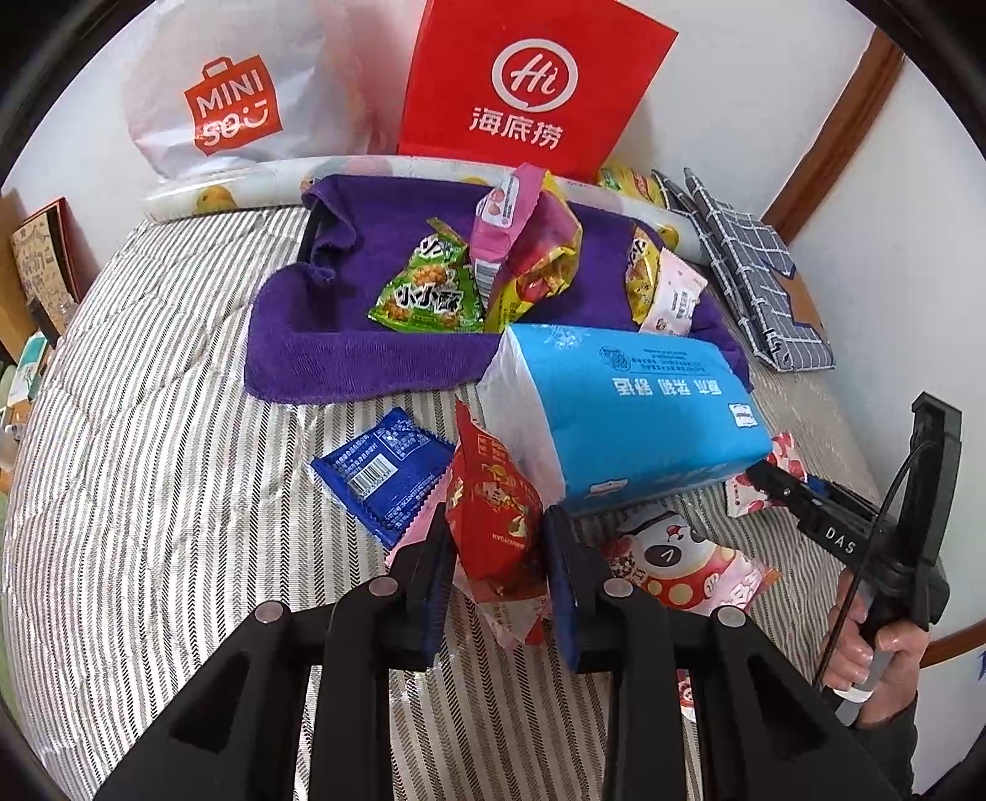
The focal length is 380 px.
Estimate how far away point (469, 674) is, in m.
0.132
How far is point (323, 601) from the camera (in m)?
0.132
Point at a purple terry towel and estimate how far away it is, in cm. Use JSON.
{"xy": [313, 343], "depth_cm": 15.9}
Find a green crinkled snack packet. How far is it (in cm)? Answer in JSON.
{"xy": [432, 296], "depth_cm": 20.6}
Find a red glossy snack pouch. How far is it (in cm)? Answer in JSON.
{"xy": [491, 504], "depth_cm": 9.7}
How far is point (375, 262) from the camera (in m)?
0.250
